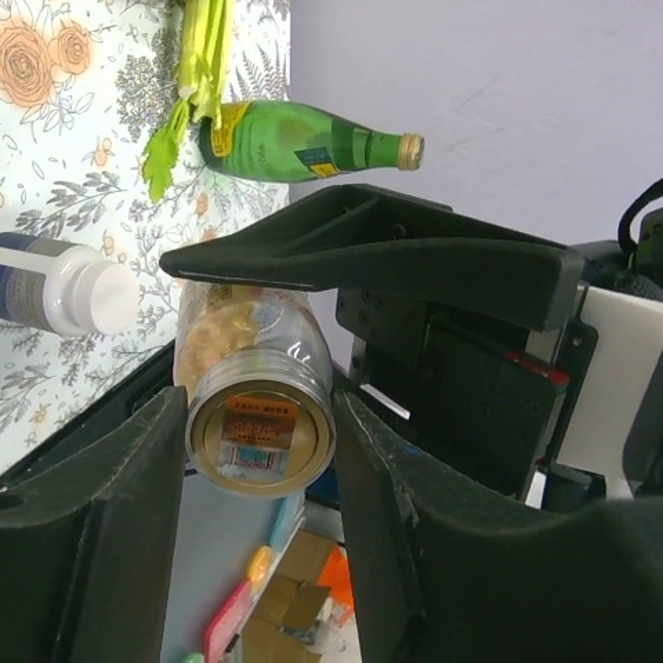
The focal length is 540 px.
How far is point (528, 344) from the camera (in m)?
0.17
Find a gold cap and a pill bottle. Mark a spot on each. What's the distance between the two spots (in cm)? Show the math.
Gold cap: pixel (409, 144), depth ≈ 41.8 cm
Pill bottle: pixel (57, 286), depth ≈ 27.1 cm
Offset across the image ≈ 24.9 cm
Depth offset = 41.8 - 27.1 = 14.7 cm
Straight-line distance = √(offset across the image² + depth offset²) = √(24.9² + 14.7²) = 28.9 cm
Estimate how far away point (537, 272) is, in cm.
13.9
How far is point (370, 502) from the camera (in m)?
0.10
